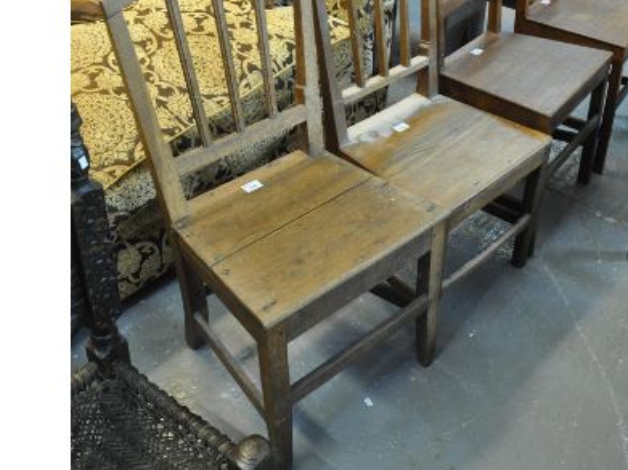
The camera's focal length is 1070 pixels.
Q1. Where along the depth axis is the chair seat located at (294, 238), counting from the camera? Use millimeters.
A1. 2010 mm

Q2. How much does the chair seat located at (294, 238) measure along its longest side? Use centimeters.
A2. 47.9 cm

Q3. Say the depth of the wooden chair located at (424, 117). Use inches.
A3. 96.3 in

